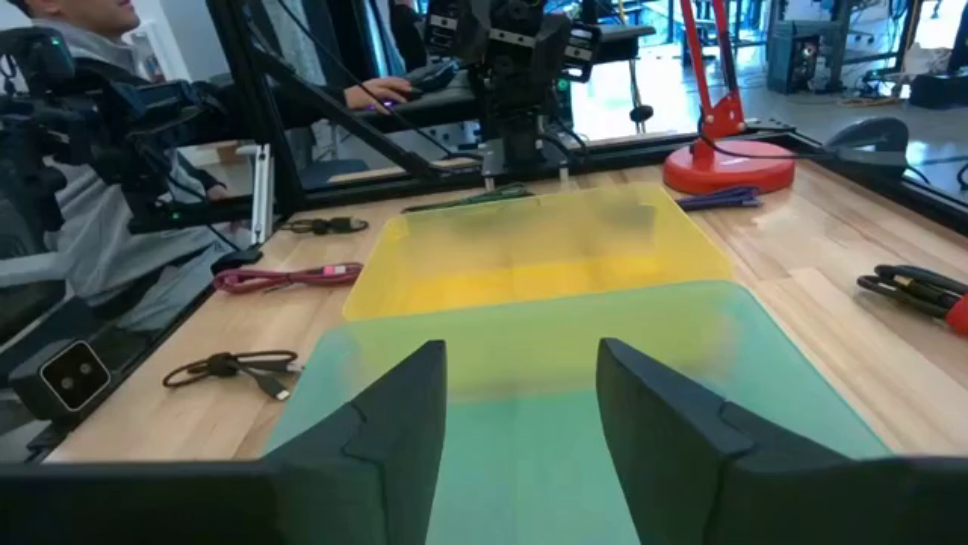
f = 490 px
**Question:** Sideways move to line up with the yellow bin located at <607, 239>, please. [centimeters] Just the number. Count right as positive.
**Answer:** +10.8

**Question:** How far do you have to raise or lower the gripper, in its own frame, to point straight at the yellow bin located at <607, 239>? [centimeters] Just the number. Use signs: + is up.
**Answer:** -7.6

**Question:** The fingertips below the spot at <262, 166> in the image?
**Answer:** yes

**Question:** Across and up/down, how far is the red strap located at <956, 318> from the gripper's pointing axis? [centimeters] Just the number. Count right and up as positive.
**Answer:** [+29.0, -7.8]

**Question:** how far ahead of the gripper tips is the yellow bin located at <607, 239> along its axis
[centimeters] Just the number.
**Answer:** 35.1

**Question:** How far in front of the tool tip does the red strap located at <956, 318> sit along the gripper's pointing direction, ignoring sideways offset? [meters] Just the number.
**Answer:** 0.184

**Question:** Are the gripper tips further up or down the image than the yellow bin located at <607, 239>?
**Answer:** down

